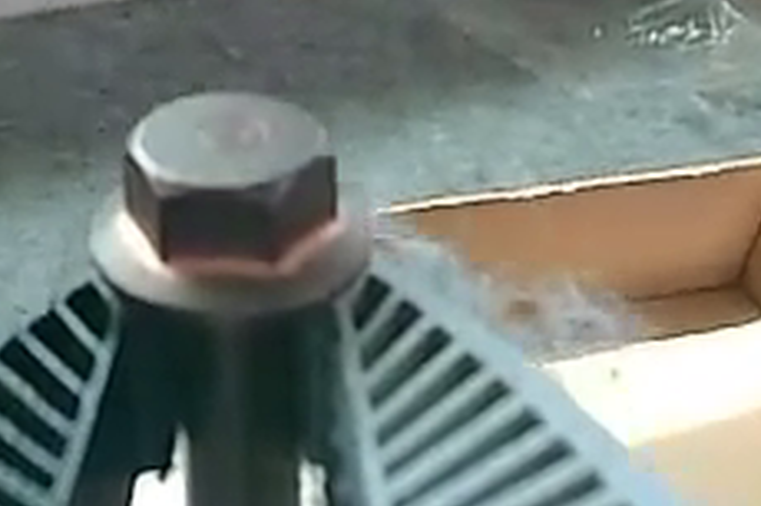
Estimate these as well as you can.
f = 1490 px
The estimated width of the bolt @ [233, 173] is 0.7 inches.
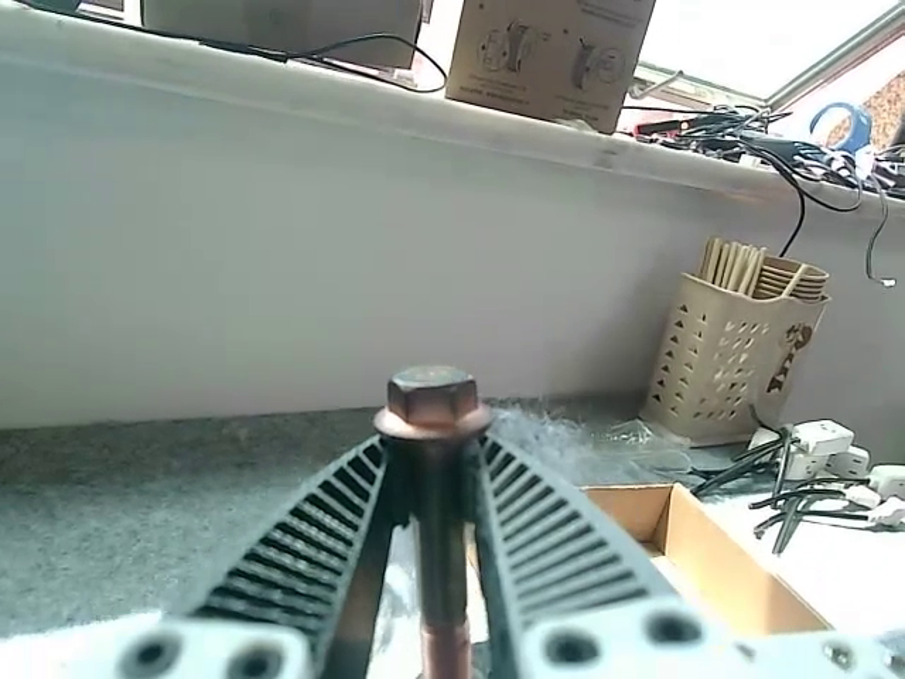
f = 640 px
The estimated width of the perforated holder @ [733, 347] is 5.3 inches.
